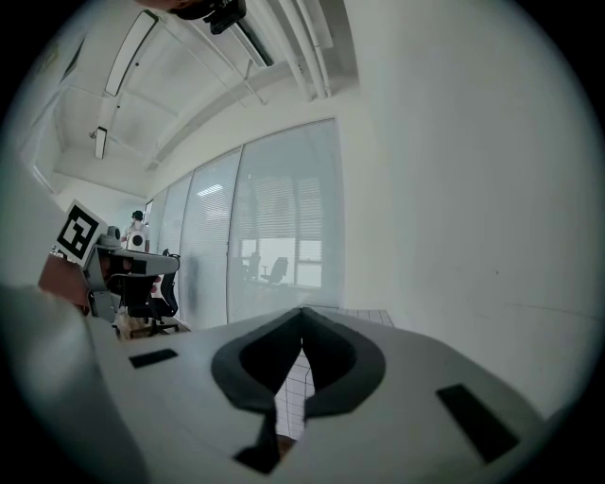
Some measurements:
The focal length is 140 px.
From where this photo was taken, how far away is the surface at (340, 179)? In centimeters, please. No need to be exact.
around 99 cm

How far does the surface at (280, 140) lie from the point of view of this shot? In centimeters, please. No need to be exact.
around 123 cm

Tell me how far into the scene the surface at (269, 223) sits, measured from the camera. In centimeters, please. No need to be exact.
around 116 cm

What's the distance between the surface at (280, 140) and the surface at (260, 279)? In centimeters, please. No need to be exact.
around 132 cm

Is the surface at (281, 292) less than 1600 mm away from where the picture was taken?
yep

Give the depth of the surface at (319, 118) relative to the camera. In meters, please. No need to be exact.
around 1.11 m

